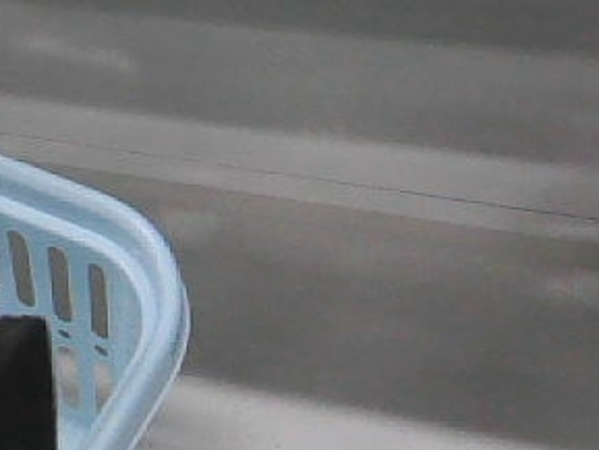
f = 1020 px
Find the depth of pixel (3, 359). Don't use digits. ten centimetres
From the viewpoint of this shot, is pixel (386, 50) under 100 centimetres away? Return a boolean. true
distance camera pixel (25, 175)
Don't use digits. thirty-seven centimetres
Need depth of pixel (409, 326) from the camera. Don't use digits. fifty-nine centimetres
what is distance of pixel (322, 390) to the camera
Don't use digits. fifty-four centimetres
